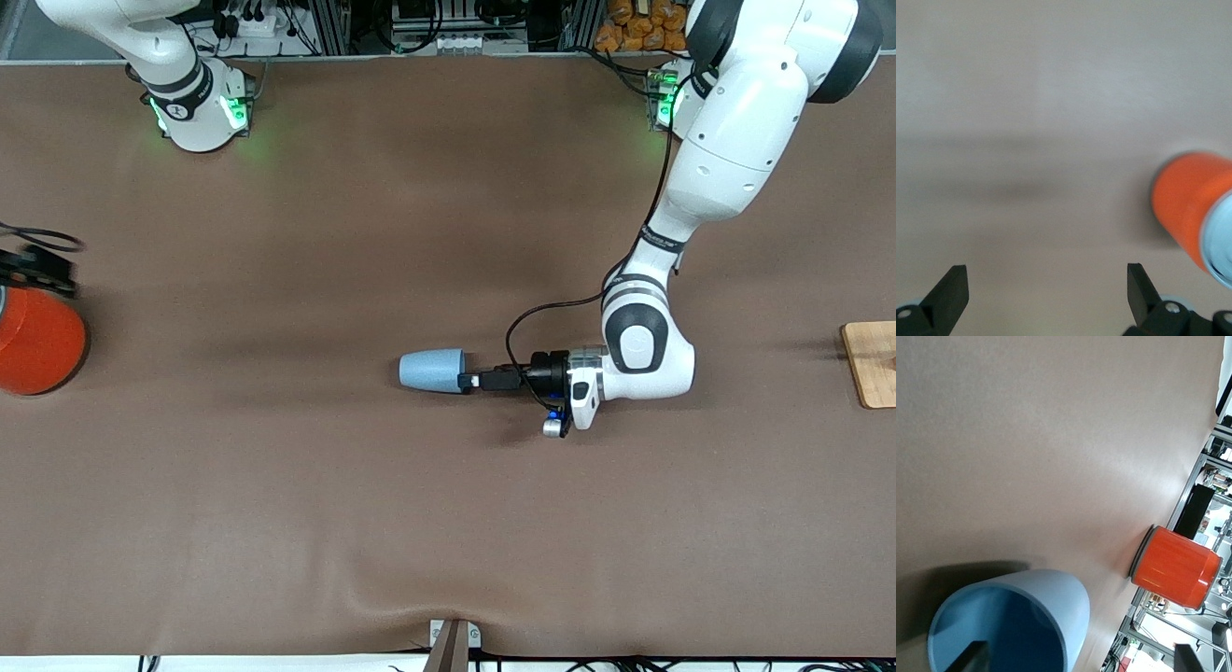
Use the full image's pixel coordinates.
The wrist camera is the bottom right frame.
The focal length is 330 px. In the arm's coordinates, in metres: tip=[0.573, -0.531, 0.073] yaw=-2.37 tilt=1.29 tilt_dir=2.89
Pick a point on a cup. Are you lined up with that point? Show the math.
Cup: pixel (1012, 649)
Where the gripper would land if it went straight down: (1056, 648)
Error right in the picture ~ -0.009 m
Error up in the picture ~ -0.068 m
Picture right, in the arm's axes = (cos(yaw), sin(yaw)) = (cos(-2.37), sin(-2.37)) = (-0.717, -0.697)
Picture up, in the arm's axes = (-sin(yaw), cos(yaw)) = (0.697, -0.717)
Move = error right * picture right + error up * picture up = -0.009 * (-0.717, -0.697) + (-0.068) * (0.697, -0.717) = (-0.041, 0.055) m
Target = tip + move = (0.573, -0.531) + (-0.041, 0.055) = (0.532, -0.476) m
Length of the move = sqrt((-0.041)**2 + 0.055**2) = 0.069 m
Lined up (within 0.02 m)? 0.069 >= 0.02, so no
